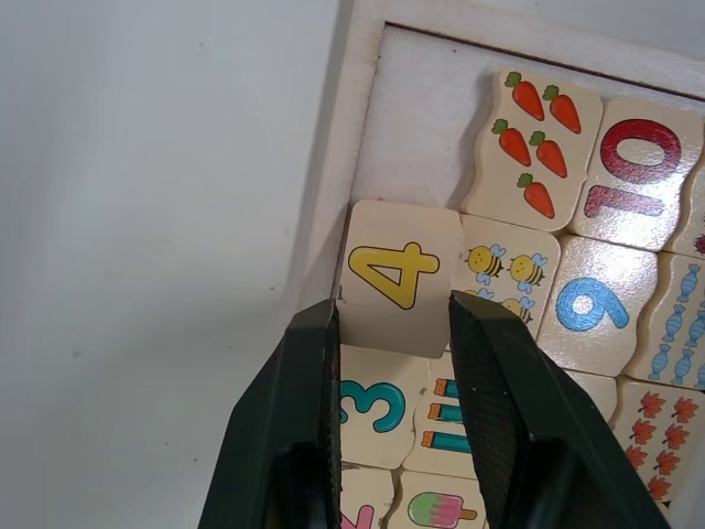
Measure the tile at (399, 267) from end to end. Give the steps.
Actual span ≈ 3.4 cm
Endpoints: (389, 349), (408, 205)
Apparent span = sqrt((408 - 389)^2 + (349 - 205)^2) = 145 px
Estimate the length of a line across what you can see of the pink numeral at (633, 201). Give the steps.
Actual span ≈ 1.9 cm
Endpoints: (586, 201), (660, 201)
Apparent span = 660 - 586 = 74 px
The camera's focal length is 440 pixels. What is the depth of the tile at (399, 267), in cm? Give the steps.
Depth = focal length * actual span / apparent span = 440 * 3.4 / 145 = 10.3 cm
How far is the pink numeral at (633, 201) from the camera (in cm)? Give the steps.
Depth = focal length * actual span / apparent span = 440 * 1.9 / 74 = 11.3 cm
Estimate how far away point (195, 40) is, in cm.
10.1
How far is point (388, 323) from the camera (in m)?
0.100
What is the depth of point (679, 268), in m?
0.114
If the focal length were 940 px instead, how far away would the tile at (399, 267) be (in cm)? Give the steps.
Depth = focal length * actual span / apparent span = 940 * 3.4 / 145 = 22.0 cm
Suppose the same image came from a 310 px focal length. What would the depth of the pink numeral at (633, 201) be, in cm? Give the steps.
Depth = focal length * actual span / apparent span = 310 * 1.9 / 74 = 8.0 cm
